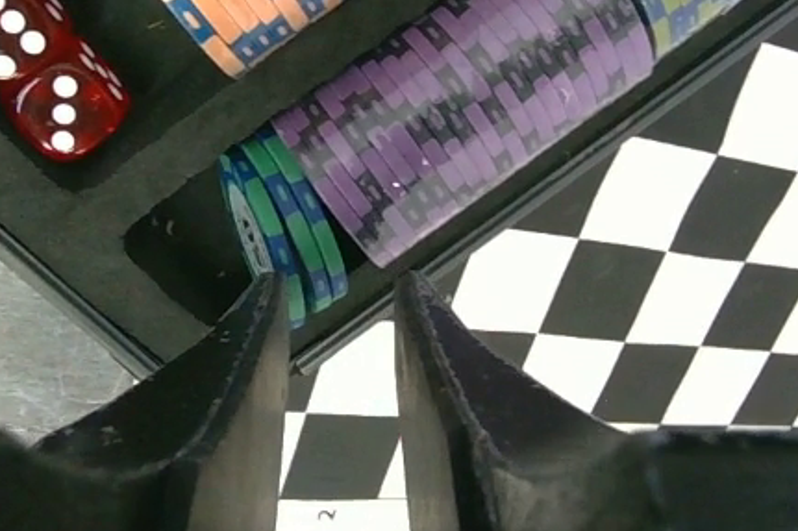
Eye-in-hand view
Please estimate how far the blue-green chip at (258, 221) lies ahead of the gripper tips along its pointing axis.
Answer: Around 1.2 cm
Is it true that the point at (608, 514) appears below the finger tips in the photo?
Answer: Yes
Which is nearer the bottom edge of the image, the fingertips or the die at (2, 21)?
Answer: The fingertips
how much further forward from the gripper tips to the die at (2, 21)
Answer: Around 2.7 cm
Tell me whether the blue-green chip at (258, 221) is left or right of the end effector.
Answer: Left
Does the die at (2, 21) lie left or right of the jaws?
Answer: Left
